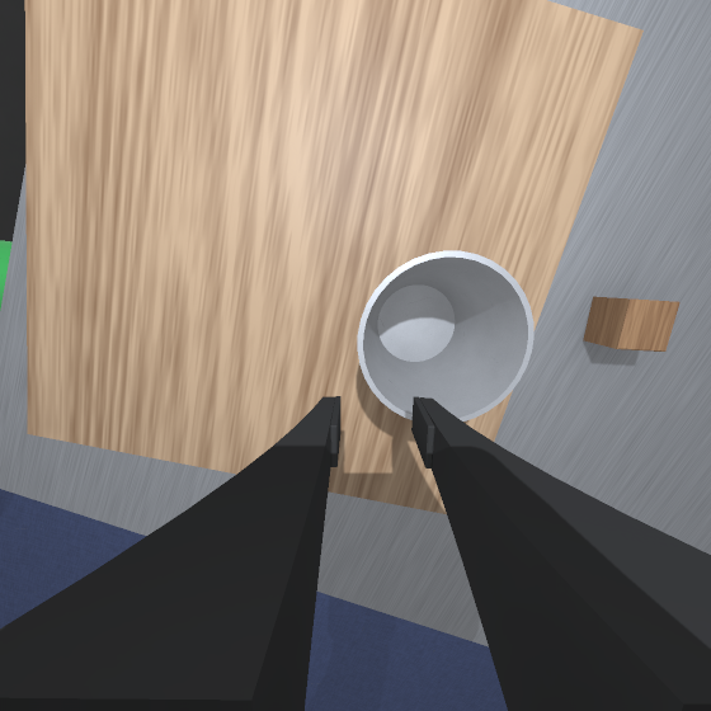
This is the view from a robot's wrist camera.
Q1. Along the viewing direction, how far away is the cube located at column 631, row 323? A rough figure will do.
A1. 21 centimetres

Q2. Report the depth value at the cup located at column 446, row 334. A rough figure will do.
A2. 24 centimetres

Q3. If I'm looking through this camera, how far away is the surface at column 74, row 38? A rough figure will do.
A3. 19 centimetres

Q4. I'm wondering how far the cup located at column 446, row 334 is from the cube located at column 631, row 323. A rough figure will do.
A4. 12 centimetres

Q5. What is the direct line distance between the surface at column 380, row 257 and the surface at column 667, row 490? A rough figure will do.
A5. 32 centimetres

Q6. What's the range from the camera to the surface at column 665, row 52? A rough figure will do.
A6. 20 centimetres

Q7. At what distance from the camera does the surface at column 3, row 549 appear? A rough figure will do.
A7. 128 centimetres

